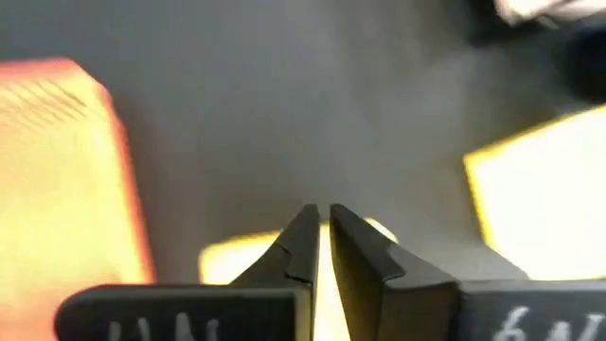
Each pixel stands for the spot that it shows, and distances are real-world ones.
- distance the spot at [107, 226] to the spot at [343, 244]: 0.227 metres
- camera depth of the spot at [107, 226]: 0.240 metres
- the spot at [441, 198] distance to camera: 0.300 metres
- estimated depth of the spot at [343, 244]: 0.085 metres
